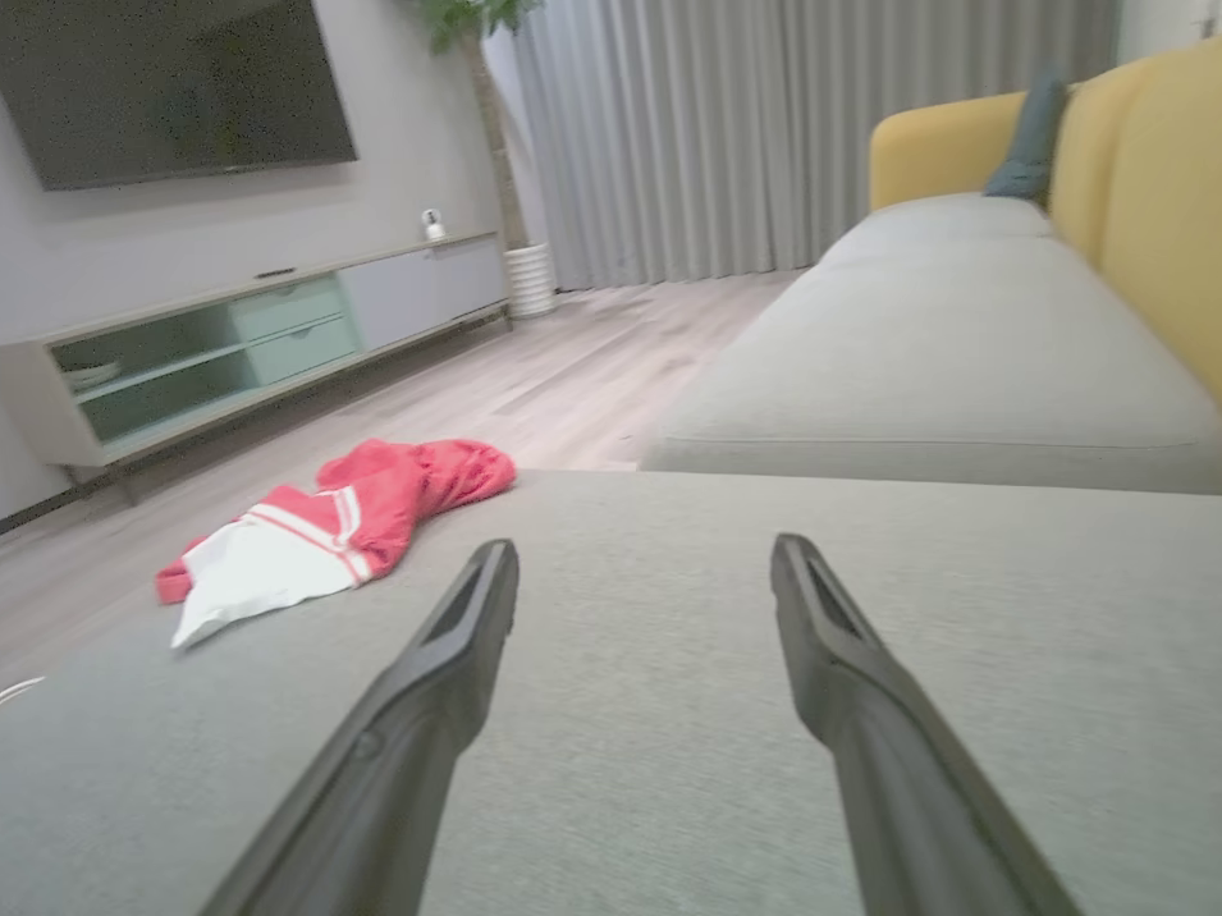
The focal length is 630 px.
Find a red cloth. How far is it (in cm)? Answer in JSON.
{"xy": [406, 482], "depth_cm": 47.7}
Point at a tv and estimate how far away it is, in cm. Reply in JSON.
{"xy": [160, 86], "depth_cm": 199.2}
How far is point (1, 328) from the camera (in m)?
1.755
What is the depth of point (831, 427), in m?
0.616
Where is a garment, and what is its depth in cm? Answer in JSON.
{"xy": [309, 543], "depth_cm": 46.7}
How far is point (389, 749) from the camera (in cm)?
7.1
